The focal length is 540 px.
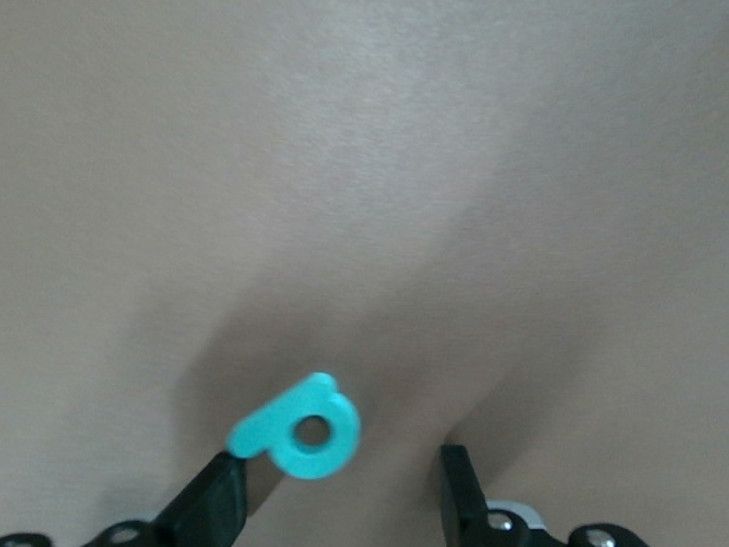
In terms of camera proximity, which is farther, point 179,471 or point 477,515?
point 179,471

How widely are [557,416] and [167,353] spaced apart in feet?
0.365

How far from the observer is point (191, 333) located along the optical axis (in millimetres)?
149

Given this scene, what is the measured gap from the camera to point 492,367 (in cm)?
15.1

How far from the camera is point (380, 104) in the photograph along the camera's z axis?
5.81 inches

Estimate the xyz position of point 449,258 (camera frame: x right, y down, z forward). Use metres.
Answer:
(0.024, -0.004, 0.150)

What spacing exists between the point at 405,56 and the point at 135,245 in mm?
91

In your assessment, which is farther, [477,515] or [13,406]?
[13,406]

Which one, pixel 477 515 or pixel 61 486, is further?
pixel 61 486

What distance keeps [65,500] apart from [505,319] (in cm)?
13.3

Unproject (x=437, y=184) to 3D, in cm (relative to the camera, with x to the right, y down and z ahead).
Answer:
(2.0, -2.5, 14.9)

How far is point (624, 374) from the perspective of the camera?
0.152 m

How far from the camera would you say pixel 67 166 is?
14.7 centimetres

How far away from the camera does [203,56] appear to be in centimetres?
14.6

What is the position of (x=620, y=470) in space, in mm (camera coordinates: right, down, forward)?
(74, 57, 153)

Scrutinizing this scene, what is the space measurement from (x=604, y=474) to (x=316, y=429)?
8.4cm

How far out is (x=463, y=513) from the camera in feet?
0.392

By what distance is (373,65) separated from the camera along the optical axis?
5.79 inches

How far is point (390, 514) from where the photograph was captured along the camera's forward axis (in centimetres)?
15.2

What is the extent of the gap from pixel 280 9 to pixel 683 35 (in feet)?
0.372
